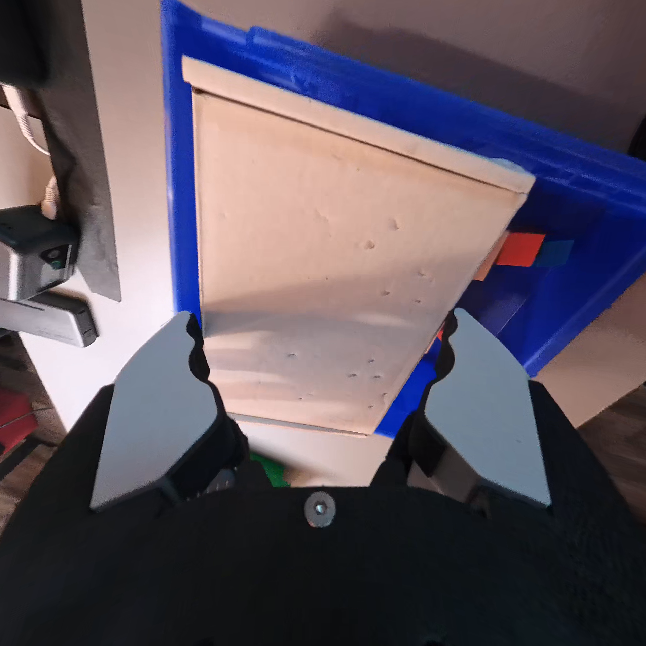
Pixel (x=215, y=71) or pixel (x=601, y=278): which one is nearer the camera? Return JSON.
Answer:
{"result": "pixel (x=215, y=71)"}
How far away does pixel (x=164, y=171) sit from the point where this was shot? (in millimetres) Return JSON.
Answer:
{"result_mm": 233}
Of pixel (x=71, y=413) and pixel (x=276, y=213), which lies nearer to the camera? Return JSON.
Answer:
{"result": "pixel (x=276, y=213)"}
